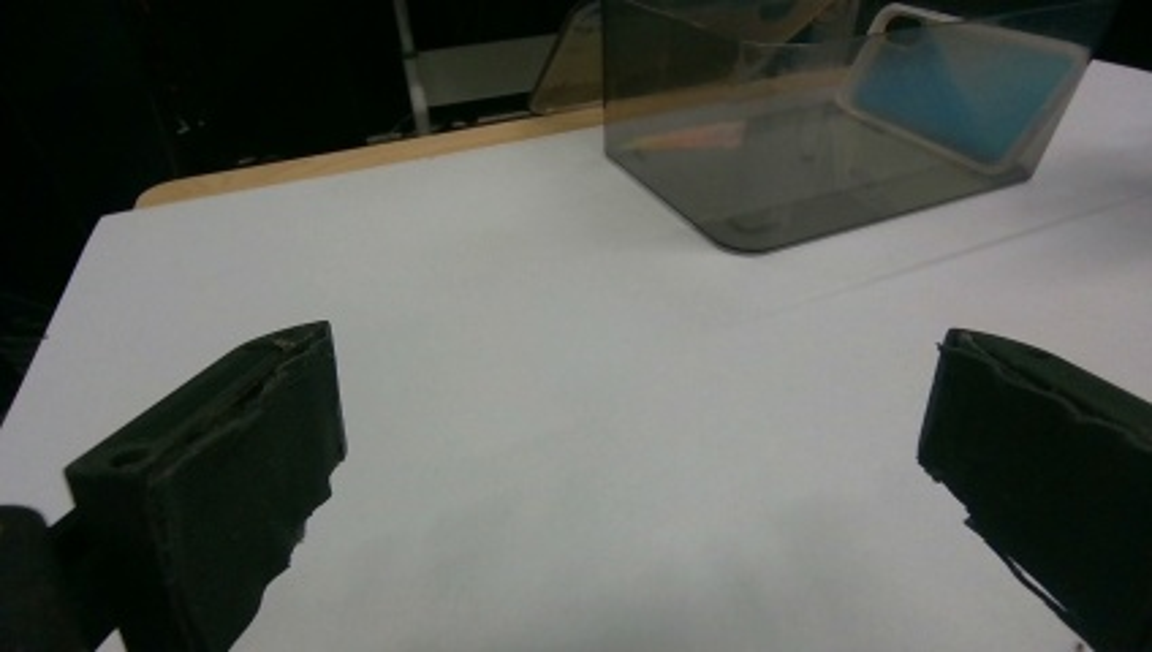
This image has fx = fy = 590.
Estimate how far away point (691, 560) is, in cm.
17.1
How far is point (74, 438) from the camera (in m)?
0.216
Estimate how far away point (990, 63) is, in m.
0.283
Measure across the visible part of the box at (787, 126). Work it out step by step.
Actual size ≈ 25.4 cm
Opposite edges: (607, 126), (1055, 126)
Size in pixels = 1055 − 607 = 448 px
